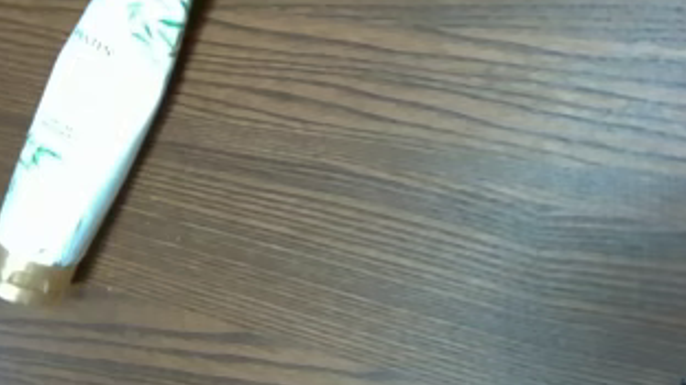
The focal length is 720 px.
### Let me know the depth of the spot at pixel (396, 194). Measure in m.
around 0.341 m

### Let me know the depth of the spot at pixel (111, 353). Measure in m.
around 0.411 m

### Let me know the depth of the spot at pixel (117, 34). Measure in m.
around 0.365 m

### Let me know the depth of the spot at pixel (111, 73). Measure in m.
around 0.368 m

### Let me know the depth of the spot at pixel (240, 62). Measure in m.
around 0.372 m

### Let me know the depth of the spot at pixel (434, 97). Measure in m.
around 0.332 m

